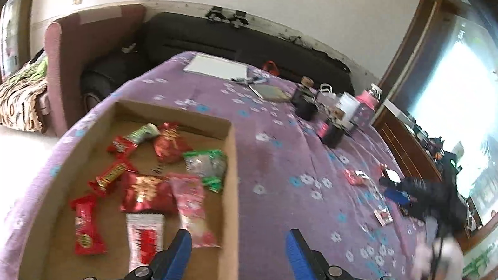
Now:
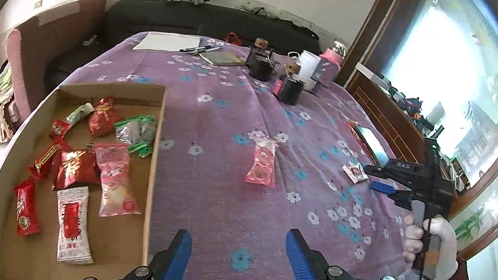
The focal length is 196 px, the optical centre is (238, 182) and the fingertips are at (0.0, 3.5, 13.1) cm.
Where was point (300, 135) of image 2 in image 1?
[341, 180]
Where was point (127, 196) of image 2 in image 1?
[206, 230]
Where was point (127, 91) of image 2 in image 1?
[194, 121]
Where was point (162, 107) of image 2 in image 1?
[231, 145]
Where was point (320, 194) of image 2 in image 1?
[355, 235]
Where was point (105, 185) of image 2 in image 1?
[185, 217]
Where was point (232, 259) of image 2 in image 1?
out of view
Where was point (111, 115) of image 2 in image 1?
[180, 143]
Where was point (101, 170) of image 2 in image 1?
[178, 200]
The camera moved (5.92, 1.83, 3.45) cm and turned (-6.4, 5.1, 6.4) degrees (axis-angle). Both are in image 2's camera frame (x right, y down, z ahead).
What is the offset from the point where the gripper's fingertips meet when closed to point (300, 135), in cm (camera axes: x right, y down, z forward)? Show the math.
Same point in image 1: (341, 180)
Lens distortion: too large to triangulate
Depth ~ 34.1 cm
Right of the camera ~ 11.3 cm
Down from the camera ~ -8.5 cm
Offset = (right, down, depth) - fingertips = (11.3, -8.5, 34.1) - (0.0, 3.5, 13.1) = (11.3, -12.0, 21.0) cm
Would the fingertips close on that exact spot? no
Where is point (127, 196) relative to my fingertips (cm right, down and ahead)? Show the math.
Same point in image 1: (206, 230)
Lens distortion: too large to triangulate
Depth ~ 16.3 cm
Right of the camera ~ -10.5 cm
Down from the camera ~ 1.4 cm
Offset = (right, down, depth) - fingertips = (-10.5, 1.4, 16.3) - (0.0, 3.5, 13.1) = (-10.5, -2.1, 3.2) cm
Would the fingertips close on that exact spot? no
